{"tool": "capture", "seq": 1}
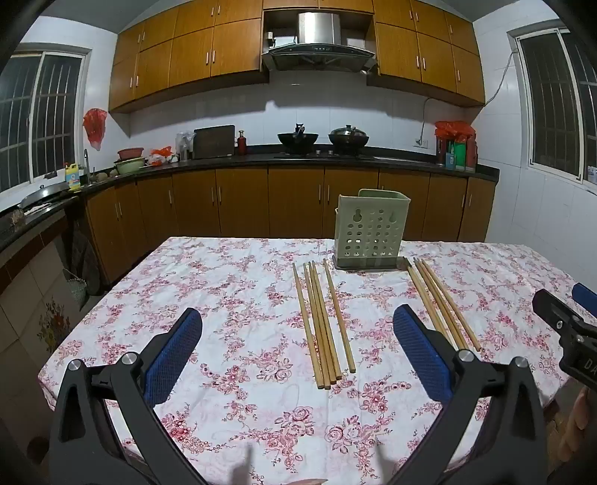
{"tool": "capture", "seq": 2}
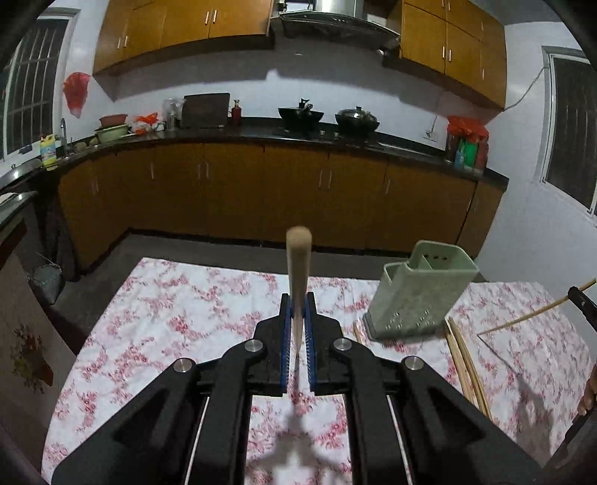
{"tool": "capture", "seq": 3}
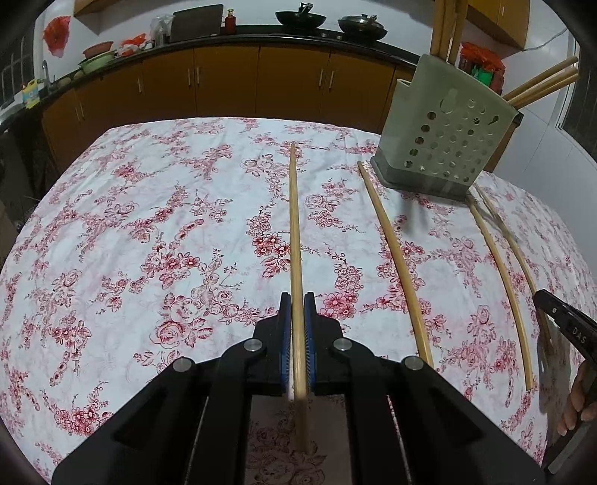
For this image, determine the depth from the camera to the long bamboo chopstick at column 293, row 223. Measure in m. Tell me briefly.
Maybe 0.17m.

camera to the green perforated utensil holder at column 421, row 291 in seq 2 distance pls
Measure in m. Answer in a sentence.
I'd say 0.25m.

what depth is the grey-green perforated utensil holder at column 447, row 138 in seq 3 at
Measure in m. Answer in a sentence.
The camera is 0.17m from the grey-green perforated utensil holder at column 447, row 138 in seq 3.

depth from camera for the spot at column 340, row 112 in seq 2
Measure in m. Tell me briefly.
Approximately 1.37m.

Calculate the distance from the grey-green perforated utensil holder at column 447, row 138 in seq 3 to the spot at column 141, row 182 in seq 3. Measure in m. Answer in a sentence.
It comes to 0.30m.

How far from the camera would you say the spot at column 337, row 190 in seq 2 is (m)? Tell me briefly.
Approximately 1.37m.

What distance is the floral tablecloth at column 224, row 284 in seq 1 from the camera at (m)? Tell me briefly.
Estimated at 0.38m.

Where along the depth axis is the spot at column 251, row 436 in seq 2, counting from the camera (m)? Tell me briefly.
Roughly 0.18m from the viewpoint.

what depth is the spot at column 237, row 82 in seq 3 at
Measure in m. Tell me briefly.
Close to 1.03m.

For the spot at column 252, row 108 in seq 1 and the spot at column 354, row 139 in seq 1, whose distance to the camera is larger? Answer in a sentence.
The farther one is the spot at column 252, row 108 in seq 1.

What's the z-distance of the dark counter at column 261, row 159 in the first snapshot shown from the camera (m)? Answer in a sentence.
The camera is 1.51m from the dark counter at column 261, row 159 in the first snapshot shown.

